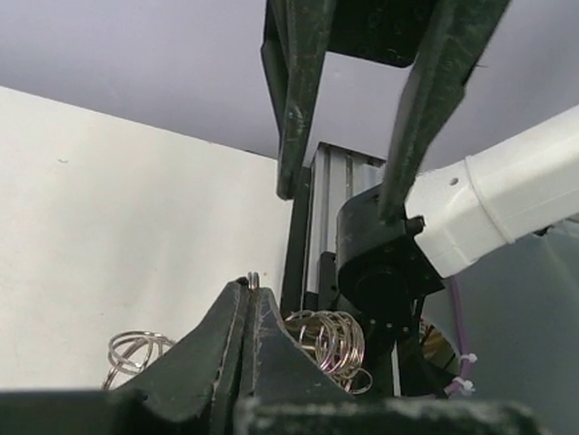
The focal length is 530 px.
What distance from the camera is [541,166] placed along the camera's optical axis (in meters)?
0.32

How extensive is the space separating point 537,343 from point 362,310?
0.25 metres

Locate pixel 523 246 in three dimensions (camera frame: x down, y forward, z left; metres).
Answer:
(0.037, 0.659, -0.290)

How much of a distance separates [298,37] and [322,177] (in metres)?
0.49

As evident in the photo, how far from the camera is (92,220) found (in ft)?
1.61

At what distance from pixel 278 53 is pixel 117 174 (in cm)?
39.4

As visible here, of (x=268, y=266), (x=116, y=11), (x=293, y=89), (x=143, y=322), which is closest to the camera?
(x=293, y=89)

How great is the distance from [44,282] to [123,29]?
33.5 centimetres

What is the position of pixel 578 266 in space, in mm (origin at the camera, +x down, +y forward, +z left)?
(61, 657, -358)

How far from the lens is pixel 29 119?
57.9cm

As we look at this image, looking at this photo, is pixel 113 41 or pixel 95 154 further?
pixel 113 41

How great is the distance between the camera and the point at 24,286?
416mm

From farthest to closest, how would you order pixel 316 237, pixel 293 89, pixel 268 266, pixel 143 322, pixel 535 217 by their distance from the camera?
pixel 316 237 > pixel 268 266 > pixel 143 322 > pixel 535 217 > pixel 293 89

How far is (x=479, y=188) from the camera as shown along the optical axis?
33.6 cm

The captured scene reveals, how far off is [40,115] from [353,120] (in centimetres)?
37.4

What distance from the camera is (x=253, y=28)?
1.983ft

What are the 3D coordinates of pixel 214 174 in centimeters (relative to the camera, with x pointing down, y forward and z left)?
(-4.8, 59.4, 8.5)

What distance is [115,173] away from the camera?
0.55 meters

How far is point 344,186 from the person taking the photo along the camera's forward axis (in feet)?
2.12

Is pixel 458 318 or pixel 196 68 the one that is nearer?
pixel 458 318

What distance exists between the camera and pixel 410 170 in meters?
0.16

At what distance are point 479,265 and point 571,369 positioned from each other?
14.2cm
